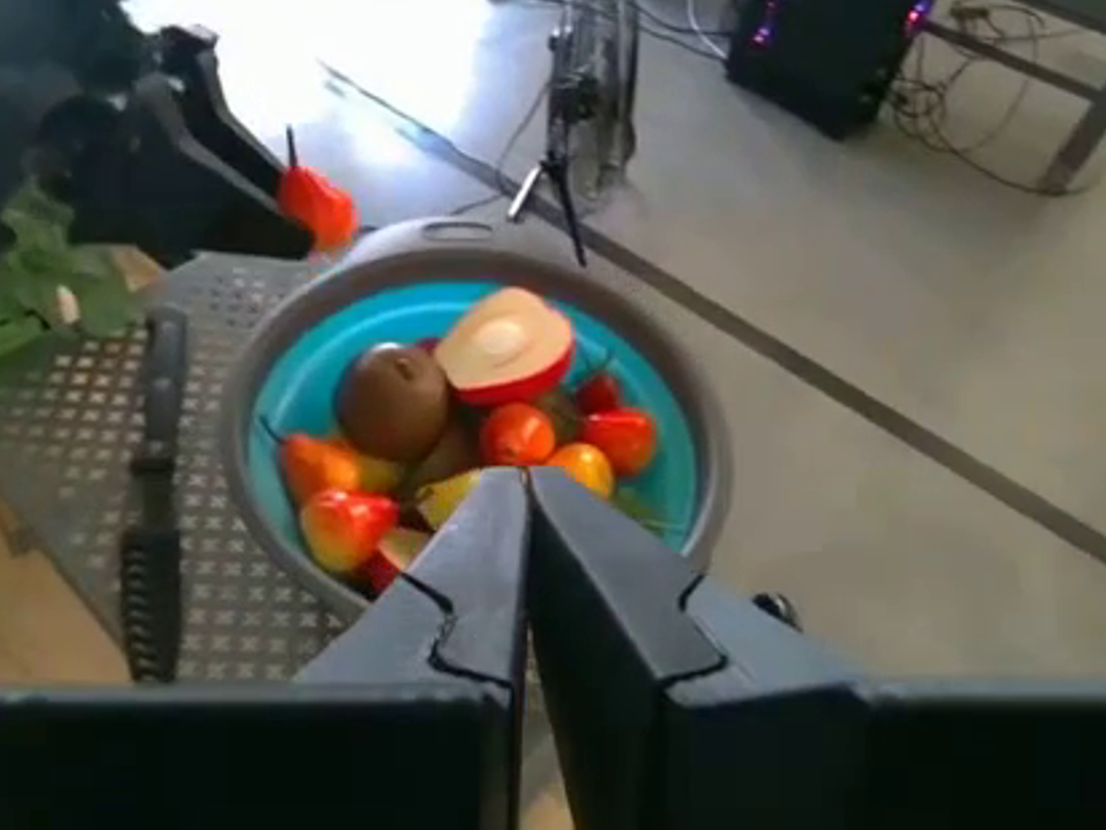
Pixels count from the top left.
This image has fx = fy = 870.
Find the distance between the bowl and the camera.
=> 405 millimetres
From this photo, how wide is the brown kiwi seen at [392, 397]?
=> 46 millimetres
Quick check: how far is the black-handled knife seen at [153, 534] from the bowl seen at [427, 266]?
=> 169 millimetres
